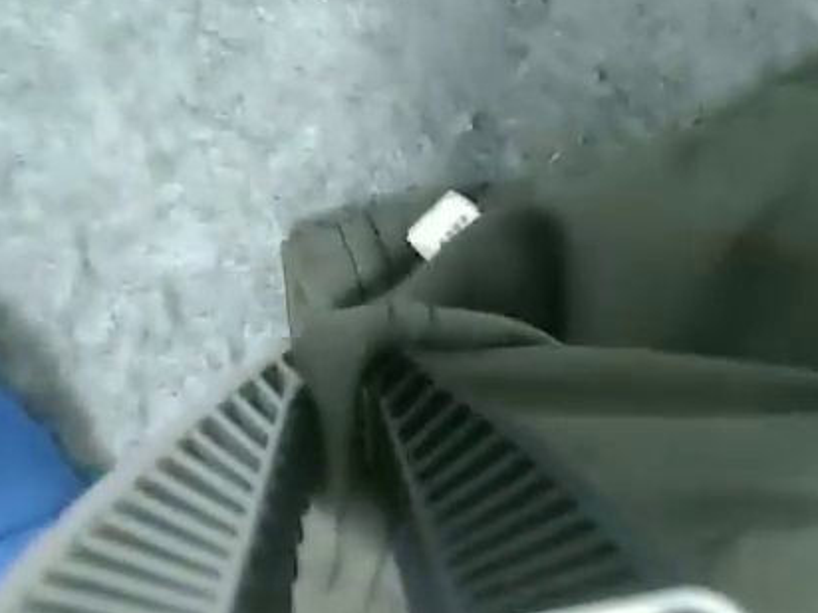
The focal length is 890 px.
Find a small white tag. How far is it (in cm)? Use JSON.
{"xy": [441, 225], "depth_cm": 19.0}
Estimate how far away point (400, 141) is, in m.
0.20
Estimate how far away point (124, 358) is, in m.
0.20
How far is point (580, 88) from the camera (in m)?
0.20
